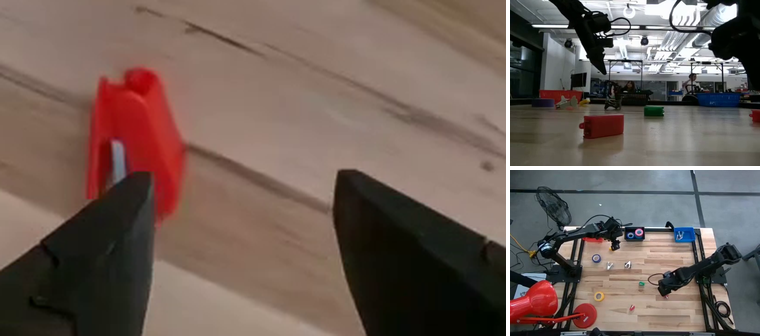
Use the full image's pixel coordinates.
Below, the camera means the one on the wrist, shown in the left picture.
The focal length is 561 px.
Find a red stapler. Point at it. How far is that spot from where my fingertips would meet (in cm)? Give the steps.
Where the fingertips would meet: pixel (252, 191), depth ≈ 10.9 cm
Red stapler: pixel (135, 142), depth ≈ 14.4 cm
Ahead = object depth - fingertip depth = 14.4 - 10.9 = 3.5 cm
Right of the fingertips ≈ -2.7 cm
Down from the fingertips ≈ -0.6 cm
Distance = sqrt(ahead^2 + right^2 + down^2) = sqrt(3.5^2 + (-2.7)^2 + (-0.6)^2) = 4.5 cm
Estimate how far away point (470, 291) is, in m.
0.063
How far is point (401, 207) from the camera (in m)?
0.087
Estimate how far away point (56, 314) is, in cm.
5.7
